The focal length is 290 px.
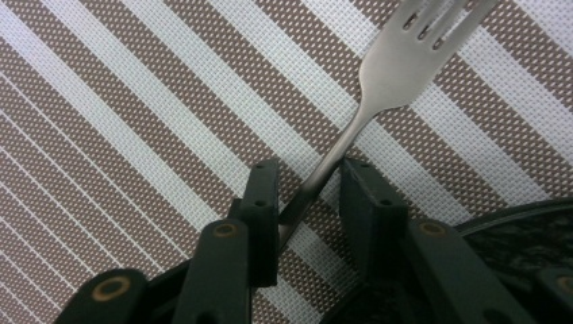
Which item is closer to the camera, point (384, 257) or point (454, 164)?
point (384, 257)

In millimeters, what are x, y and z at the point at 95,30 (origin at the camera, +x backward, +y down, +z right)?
(-116, -52, -76)

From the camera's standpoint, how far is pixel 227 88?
11.1 cm

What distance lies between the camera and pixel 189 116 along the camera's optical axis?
0.114 meters

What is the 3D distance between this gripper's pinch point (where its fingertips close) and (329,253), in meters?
0.029

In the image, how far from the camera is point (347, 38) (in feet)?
0.337

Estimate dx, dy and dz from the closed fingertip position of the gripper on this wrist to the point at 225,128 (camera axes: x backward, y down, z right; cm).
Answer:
(0.0, -1.9, -3.4)

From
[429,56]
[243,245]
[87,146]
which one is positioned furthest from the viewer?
[87,146]

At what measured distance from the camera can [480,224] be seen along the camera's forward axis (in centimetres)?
7.9

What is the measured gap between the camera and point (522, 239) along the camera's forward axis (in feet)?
0.274

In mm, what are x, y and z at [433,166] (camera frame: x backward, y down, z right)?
(-103, 2, 53)

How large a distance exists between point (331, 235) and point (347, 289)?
2.2 centimetres

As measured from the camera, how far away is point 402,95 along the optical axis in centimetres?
10.2

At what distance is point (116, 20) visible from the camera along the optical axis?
11.4 cm

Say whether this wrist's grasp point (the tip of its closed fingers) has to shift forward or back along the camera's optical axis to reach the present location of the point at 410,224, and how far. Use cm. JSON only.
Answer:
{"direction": "back", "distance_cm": 4.5}

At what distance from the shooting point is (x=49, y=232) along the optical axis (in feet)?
0.421

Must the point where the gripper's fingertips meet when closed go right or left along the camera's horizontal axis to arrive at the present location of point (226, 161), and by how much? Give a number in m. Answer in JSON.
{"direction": "left", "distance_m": 0.034}

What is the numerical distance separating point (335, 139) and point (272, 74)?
0.110 feet

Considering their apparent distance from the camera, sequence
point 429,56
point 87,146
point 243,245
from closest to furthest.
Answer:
point 243,245 < point 429,56 < point 87,146

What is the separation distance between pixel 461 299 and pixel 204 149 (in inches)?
3.72

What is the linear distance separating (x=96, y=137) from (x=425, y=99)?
12.9 cm

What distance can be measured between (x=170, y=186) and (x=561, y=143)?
141 millimetres

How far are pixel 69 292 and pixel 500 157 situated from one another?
0.184m

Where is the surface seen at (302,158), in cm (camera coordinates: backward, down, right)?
(-10.9, -0.1, 0.6)

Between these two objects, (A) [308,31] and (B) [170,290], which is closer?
(B) [170,290]

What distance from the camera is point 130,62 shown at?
11.5cm

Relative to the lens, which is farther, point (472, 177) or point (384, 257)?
point (472, 177)
